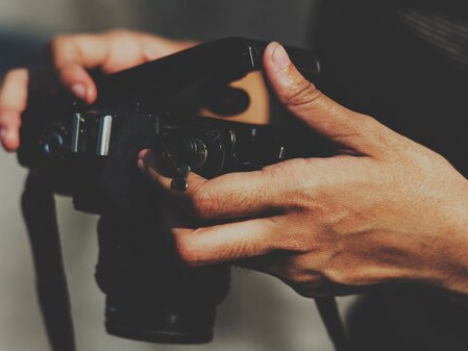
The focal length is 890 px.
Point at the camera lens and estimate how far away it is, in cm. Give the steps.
Location: (154, 285)
Opposite edges: (98, 231), (211, 339)
Span in the image = √((211 - 98)² + (339 - 231)²) = 156 px
Real span ≈ 7.5 cm
Distance = focal length × real span / span in the image = 890 × 7.5 / 156 = 42.8 cm
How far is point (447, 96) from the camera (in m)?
0.499
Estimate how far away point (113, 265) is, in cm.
43.2
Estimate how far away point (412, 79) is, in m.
0.510
